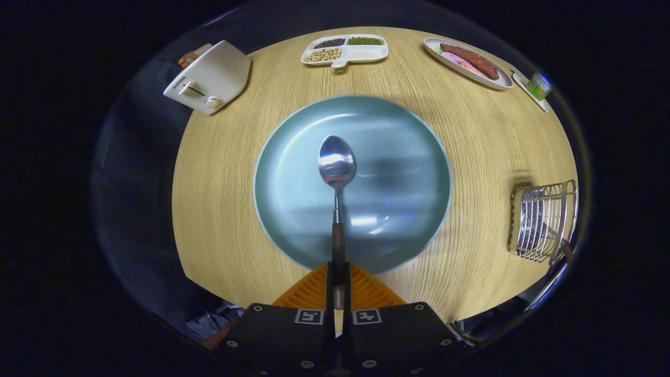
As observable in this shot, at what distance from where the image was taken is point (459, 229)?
0.16 m

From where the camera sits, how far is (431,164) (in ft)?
0.50

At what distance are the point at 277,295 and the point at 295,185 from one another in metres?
0.20

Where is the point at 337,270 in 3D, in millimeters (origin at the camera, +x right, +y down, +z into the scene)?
(-2, 72, 131)

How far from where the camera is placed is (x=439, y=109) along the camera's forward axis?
0.553 ft

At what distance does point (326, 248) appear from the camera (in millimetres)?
182

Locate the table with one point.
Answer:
(220, 183)

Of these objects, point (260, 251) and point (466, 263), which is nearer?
point (466, 263)

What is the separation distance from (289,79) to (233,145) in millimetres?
164

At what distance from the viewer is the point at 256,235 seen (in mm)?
214

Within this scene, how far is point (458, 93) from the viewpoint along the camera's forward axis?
160 mm

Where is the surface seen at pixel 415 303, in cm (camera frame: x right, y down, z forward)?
(3.9, 6.4, 6.5)

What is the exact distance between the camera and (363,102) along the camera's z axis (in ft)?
0.53

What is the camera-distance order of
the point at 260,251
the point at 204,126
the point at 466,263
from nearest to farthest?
the point at 466,263 < the point at 260,251 < the point at 204,126

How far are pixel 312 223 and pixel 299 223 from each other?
16 millimetres

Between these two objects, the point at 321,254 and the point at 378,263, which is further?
the point at 321,254

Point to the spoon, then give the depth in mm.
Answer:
[337,183], 179 mm

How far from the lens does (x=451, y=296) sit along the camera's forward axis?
15.2 cm

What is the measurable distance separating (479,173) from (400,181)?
0.347ft

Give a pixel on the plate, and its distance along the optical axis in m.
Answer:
[293, 209], 0.194 m
